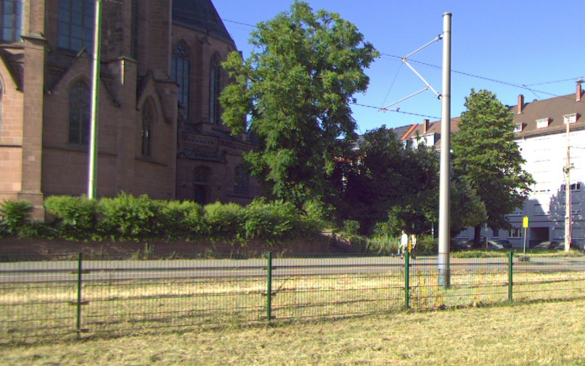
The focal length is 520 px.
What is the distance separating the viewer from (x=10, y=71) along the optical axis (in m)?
32.5

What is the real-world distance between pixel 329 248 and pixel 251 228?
577 centimetres

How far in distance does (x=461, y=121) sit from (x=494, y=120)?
3955mm

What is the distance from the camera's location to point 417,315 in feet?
28.2

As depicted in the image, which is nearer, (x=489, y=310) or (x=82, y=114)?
(x=489, y=310)

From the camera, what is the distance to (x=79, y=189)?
33284 mm

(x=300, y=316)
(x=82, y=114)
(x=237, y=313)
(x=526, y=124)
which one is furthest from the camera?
(x=526, y=124)

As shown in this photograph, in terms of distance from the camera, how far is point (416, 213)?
41457 millimetres

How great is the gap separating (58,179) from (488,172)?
3688 cm

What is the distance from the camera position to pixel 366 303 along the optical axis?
1031 centimetres

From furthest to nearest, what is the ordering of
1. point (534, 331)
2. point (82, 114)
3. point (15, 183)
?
point (82, 114), point (15, 183), point (534, 331)

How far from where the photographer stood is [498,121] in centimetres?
5257

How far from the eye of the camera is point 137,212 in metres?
27.8

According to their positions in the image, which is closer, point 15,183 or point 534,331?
point 534,331

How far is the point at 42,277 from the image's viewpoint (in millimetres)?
15313

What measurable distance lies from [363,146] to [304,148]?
195 inches

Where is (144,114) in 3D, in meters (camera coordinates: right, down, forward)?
(-9.65, -4.32, 37.65)

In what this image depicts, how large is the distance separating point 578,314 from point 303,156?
31896 mm

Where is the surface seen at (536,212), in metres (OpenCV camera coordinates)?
(33.11, 3.75, 66.82)

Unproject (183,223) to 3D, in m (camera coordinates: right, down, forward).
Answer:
(-5.70, 2.15, 29.46)

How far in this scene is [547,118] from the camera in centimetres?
6779

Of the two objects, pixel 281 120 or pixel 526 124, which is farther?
pixel 526 124

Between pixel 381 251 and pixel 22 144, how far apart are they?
22117mm
